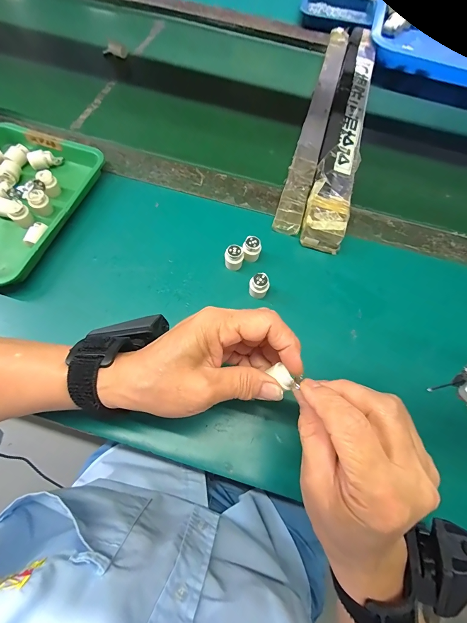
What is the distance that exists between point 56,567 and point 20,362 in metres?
0.14

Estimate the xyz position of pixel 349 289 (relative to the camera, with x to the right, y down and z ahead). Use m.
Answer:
(0.137, -0.025, 0.346)

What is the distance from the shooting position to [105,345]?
20.8cm

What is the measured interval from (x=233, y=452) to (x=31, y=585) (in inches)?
6.09

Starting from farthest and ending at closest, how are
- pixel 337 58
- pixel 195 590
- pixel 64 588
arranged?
pixel 337 58
pixel 195 590
pixel 64 588

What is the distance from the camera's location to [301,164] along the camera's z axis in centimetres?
40.4

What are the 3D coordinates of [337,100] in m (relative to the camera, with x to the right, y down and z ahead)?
(0.163, -0.329, 0.457)

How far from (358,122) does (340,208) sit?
18.0 cm

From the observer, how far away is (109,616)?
17.0 centimetres

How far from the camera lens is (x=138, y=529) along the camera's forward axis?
0.25m

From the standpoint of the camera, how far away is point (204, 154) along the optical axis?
51.1 cm

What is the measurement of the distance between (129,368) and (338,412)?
13.4cm

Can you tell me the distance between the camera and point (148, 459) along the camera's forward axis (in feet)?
1.42

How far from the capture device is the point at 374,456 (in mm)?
150

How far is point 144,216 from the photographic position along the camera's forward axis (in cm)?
37.1

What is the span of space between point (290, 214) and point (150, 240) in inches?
7.03

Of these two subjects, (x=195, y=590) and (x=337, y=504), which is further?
(x=195, y=590)

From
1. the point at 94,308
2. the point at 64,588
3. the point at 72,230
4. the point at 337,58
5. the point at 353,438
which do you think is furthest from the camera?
the point at 337,58

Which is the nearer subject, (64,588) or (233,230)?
(64,588)

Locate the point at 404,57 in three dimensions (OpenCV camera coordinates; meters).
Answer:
(0.314, -0.464, 0.535)

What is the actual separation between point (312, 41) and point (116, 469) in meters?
0.84

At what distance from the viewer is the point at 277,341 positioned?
0.644ft
